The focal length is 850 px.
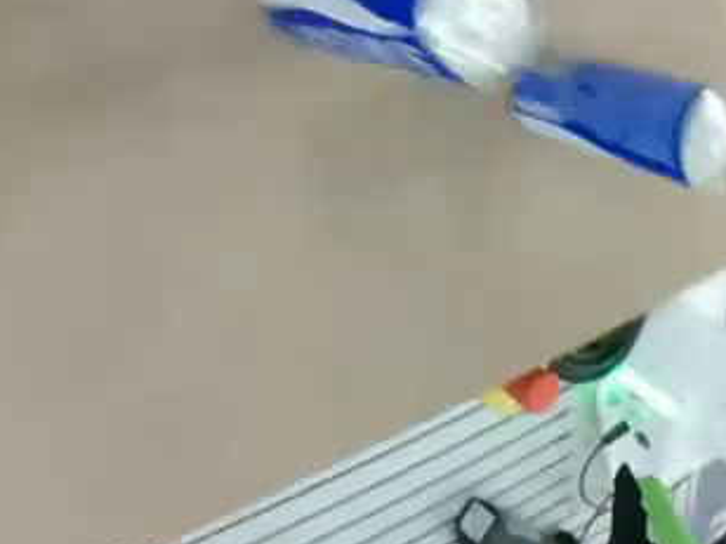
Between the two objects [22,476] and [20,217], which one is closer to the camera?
[20,217]

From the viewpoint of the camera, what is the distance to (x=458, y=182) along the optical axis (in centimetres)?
50.2

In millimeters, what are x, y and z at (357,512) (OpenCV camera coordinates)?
(-5, 216, 744)

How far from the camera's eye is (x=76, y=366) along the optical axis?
0.411 meters

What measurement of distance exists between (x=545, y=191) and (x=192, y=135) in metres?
0.244

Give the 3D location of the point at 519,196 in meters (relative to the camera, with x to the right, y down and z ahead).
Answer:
(0.099, -0.049, 0.533)

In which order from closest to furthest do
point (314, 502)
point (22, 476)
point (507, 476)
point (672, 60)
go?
point (22, 476), point (672, 60), point (314, 502), point (507, 476)

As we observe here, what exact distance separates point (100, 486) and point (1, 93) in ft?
0.716

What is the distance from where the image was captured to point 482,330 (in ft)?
1.822

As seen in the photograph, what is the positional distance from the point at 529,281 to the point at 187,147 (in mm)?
260

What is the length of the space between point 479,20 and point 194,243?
191mm

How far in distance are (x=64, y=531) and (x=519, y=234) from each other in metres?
0.333

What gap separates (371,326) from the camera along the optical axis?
0.504 metres

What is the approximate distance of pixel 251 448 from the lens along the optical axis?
1.597ft

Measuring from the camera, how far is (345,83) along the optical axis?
1.444ft

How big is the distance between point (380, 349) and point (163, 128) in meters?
0.196

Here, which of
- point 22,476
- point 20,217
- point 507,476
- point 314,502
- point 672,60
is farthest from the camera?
point 507,476

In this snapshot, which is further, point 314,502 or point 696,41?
point 314,502

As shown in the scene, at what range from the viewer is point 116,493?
0.447m

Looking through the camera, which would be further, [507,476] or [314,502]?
[507,476]

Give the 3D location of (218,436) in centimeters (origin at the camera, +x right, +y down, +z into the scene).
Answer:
(-8.2, 9.3, 47.1)

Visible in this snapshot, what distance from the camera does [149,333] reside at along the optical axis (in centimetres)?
42.8

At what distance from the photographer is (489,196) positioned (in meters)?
0.519
